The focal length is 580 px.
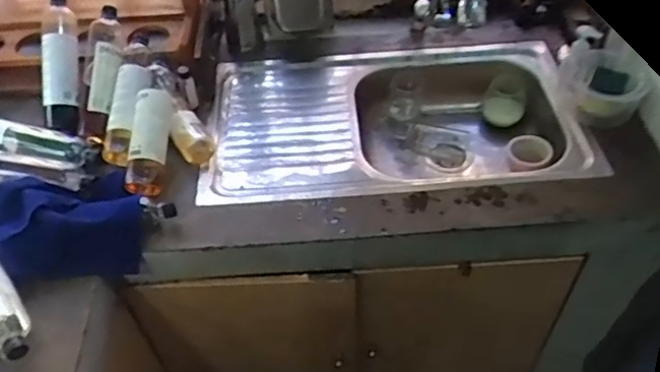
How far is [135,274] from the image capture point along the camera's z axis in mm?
1025

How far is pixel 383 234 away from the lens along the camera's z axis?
38.57 inches

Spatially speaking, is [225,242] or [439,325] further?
[439,325]

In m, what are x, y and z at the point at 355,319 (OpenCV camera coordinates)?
(0.053, 0.273, 1.182)

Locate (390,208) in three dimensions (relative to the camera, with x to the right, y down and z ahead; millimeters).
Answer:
(106, 40, 1010)

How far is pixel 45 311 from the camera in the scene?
2.891 feet

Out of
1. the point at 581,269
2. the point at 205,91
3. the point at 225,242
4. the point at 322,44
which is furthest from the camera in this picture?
the point at 322,44

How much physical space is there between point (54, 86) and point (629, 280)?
1171mm

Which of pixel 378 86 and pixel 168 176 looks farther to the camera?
pixel 378 86

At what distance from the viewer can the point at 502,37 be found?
1.34 meters

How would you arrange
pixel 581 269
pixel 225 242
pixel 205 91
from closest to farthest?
pixel 225 242
pixel 581 269
pixel 205 91

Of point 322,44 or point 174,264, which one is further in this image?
point 322,44

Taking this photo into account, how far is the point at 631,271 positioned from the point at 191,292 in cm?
83.1

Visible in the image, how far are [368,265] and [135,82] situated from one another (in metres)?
0.57

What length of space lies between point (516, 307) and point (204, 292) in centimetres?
62.7

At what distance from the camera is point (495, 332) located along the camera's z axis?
4.122ft

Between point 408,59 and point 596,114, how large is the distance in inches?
16.96

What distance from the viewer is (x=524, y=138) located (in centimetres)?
118.7

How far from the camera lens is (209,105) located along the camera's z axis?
1220mm

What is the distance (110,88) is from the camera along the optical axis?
1136 mm

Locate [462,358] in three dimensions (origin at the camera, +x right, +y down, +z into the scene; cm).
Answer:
(30.5, 39.6, 133.0)

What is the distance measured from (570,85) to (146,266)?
0.89 m

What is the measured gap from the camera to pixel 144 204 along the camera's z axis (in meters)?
0.98
